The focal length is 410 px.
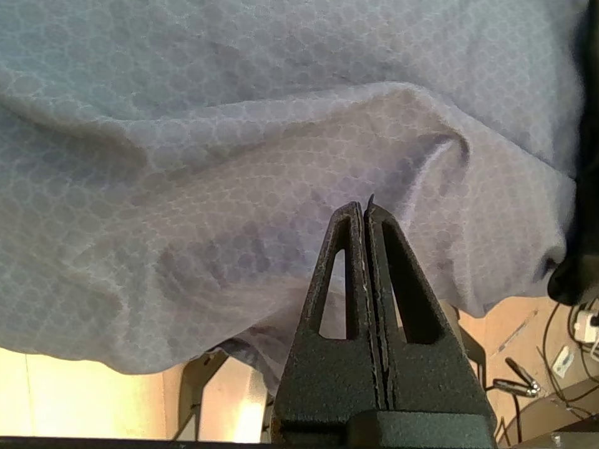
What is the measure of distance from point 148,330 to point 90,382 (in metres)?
0.61

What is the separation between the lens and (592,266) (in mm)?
238

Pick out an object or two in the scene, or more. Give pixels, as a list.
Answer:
- slate-blue sheet (176, 125)

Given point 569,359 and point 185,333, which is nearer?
point 185,333

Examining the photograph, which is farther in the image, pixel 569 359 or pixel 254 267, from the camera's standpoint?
pixel 569 359

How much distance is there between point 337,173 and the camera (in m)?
0.17

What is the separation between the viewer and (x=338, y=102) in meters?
0.15

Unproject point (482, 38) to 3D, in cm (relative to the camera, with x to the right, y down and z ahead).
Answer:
(9.5, -9.7, 20.6)

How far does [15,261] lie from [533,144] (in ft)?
0.85

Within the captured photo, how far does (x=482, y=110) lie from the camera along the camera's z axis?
0.685 ft

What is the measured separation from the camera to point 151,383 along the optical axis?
0.74 meters

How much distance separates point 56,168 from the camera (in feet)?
0.46

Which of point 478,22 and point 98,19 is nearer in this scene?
point 98,19

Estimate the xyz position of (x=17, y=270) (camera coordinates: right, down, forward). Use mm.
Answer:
(-113, 19, 170)

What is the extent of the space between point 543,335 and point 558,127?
107.8 centimetres

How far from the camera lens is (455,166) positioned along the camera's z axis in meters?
0.18

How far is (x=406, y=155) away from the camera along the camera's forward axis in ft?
0.58

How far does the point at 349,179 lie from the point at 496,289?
0.14 m
